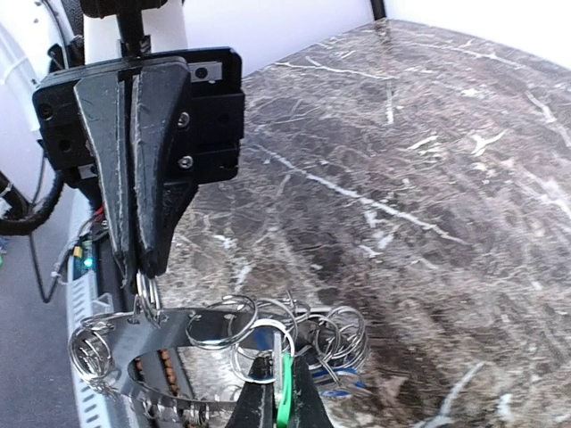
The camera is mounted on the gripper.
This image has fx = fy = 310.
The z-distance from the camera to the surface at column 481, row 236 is 21.3 centimeters.
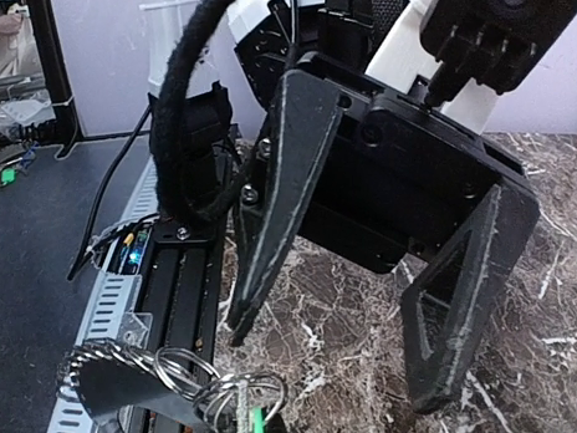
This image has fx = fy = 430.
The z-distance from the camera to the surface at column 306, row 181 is 11.6 centimeters.
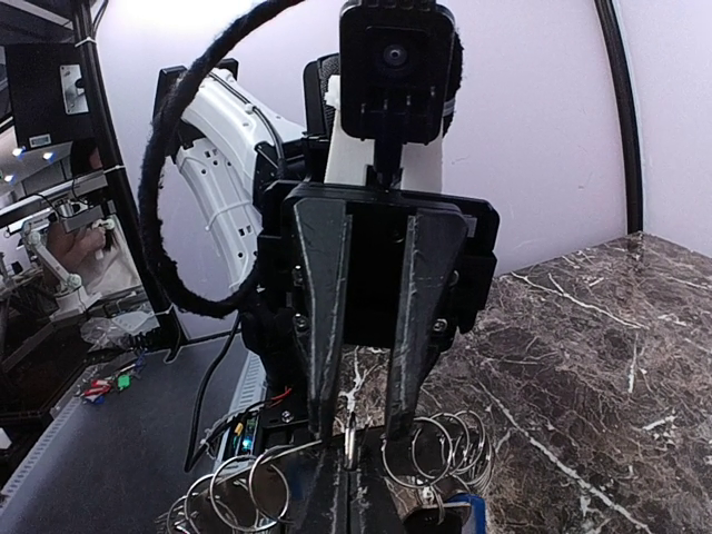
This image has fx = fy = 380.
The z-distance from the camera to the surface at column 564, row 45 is 58.7 centimeters.
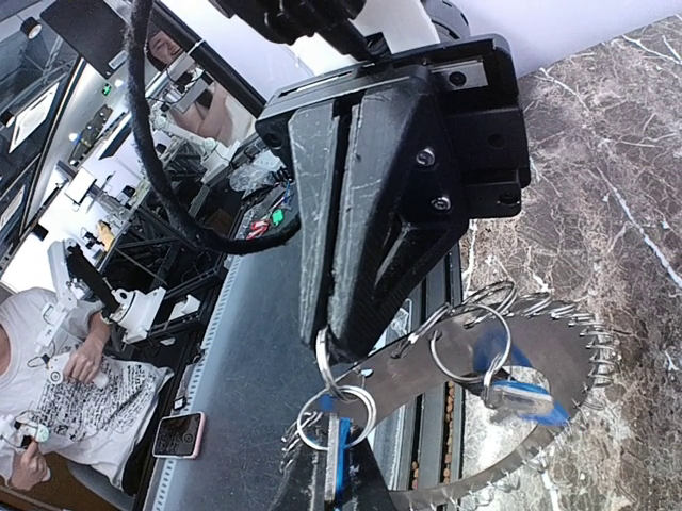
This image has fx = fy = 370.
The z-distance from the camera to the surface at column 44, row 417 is 57.0 centimeters.
